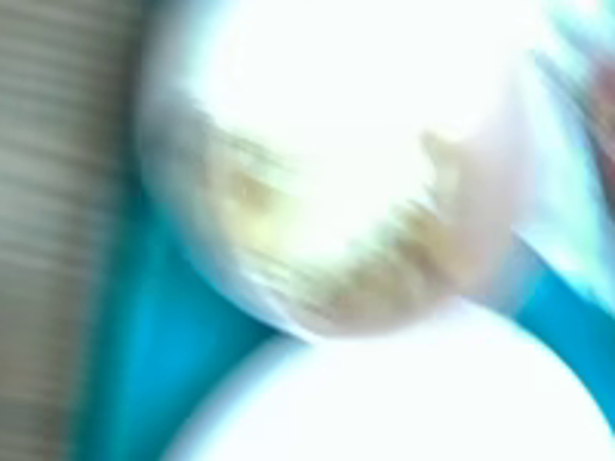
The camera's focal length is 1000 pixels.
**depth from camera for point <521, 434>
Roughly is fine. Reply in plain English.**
The camera is 35 cm from point <521, 434>.

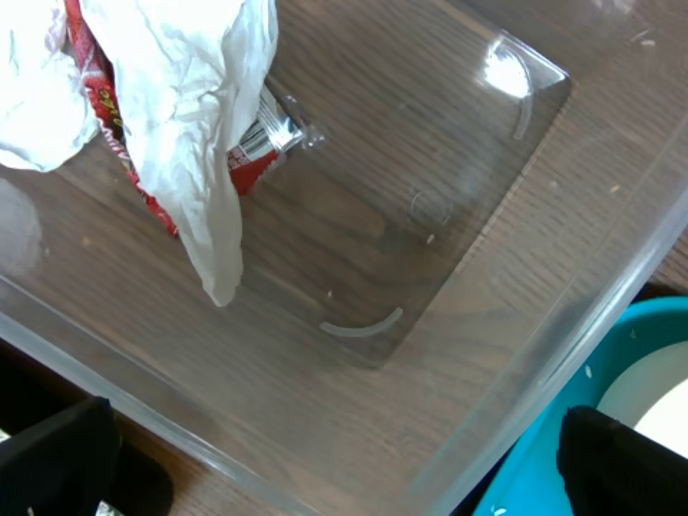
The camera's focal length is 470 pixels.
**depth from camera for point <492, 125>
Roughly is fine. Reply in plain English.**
The camera is 20 cm from point <492, 125>.

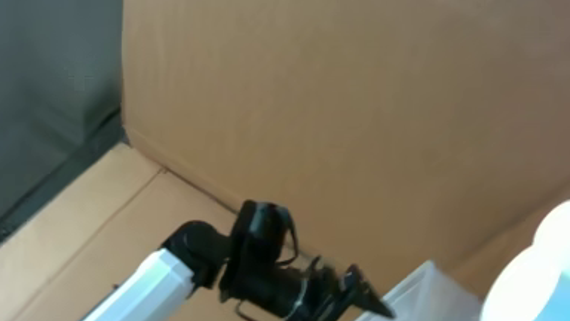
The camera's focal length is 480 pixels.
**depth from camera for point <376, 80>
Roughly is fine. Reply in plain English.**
The camera is 71 cm from point <376, 80>.

